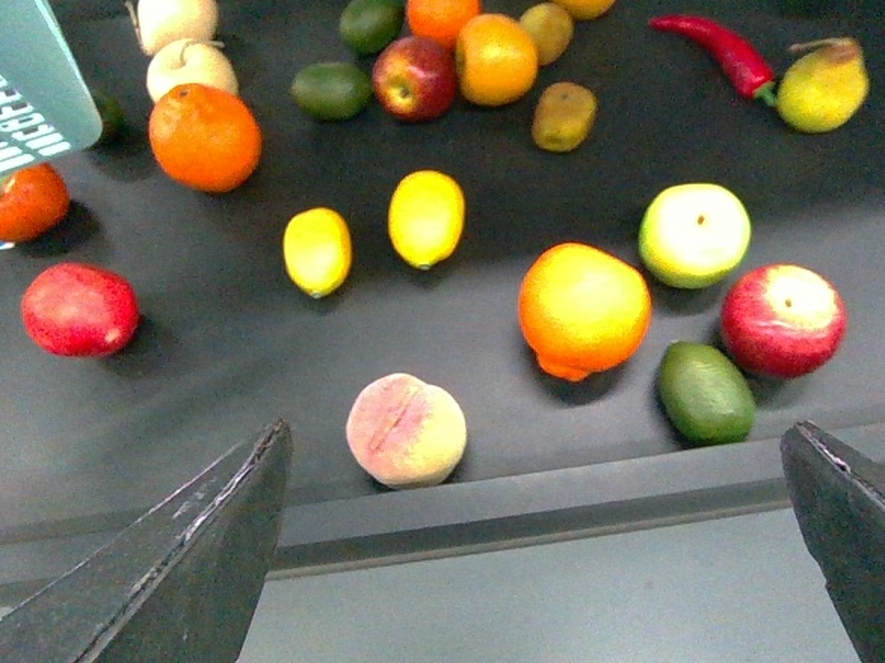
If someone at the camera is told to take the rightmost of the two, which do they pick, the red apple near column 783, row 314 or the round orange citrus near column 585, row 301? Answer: The red apple.
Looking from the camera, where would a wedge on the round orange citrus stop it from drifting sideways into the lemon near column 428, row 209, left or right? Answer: Left.
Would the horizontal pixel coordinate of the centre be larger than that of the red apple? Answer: No.
